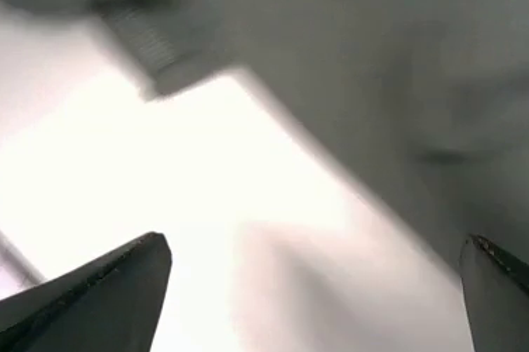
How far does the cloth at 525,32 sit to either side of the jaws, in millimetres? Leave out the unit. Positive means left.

-76

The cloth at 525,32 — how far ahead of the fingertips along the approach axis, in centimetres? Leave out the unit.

9.1

